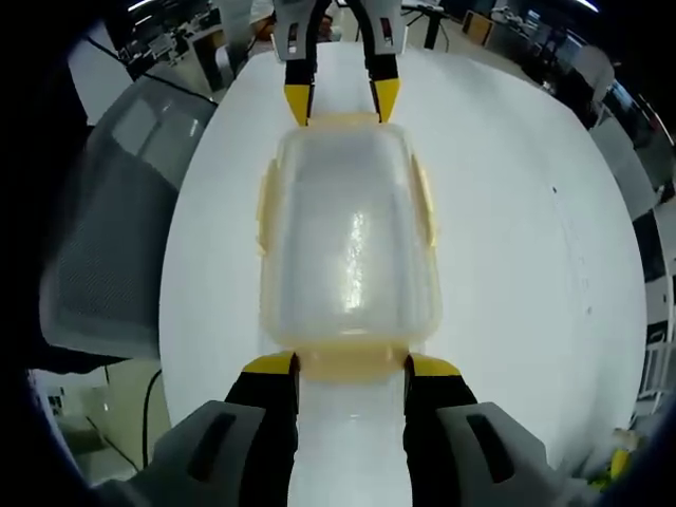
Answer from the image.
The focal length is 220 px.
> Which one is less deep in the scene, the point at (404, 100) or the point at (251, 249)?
point at (251, 249)
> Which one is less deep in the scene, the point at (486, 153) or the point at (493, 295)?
point at (493, 295)
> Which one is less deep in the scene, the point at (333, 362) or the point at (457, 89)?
point at (333, 362)
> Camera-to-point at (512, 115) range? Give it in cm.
30.2
